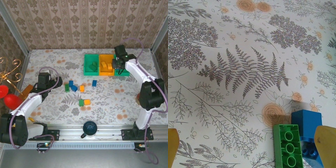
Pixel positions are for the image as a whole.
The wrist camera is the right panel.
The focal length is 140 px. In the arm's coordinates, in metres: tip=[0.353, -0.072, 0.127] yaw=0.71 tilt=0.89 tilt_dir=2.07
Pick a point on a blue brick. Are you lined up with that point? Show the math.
Blue brick: at (305, 124)
Going straight down, the gripper lands at: (226, 139)
Error right in the image ≈ 0.106 m
Error up in the image ≈ 0.018 m
Image right, in the arm's axes = (cos(yaw), sin(yaw)) = (cos(0.71), sin(0.71)) = (0.758, 0.652)
Image up, in the arm's axes = (-sin(yaw), cos(yaw)) = (-0.652, 0.758)
Move = error right · image right + error up · image up = 0.106 · (0.758, 0.652) + 0.018 · (-0.652, 0.758) = (0.069, 0.083) m
Goal = tip + move = (0.353, -0.072) + (0.069, 0.083) = (0.422, 0.011) m
Length of the move = √(0.069² + 0.083²) = 0.108 m
Lined up (within 0.02 m)? 0.108 ≥ 0.02, so no
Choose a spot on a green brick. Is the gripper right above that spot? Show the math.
Green brick: at (287, 147)
Going straight down, the gripper lands at: (226, 139)
Error right in the image ≈ 0.086 m
Error up in the image ≈ -0.012 m
Image right, in the arm's axes = (cos(yaw), sin(yaw)) = (cos(0.71), sin(0.71)) = (0.758, 0.652)
Image up, in the arm's axes = (-sin(yaw), cos(yaw)) = (-0.652, 0.758)
Move = error right · image right + error up · image up = 0.086 · (0.758, 0.652) + (-0.012) · (-0.652, 0.758) = (0.073, 0.047) m
Goal = tip + move = (0.353, -0.072) + (0.073, 0.047) = (0.426, -0.025) m
Length of the move = √(0.073² + 0.047²) = 0.087 m
Lined up (within 0.02 m)? 0.087 ≥ 0.02, so no
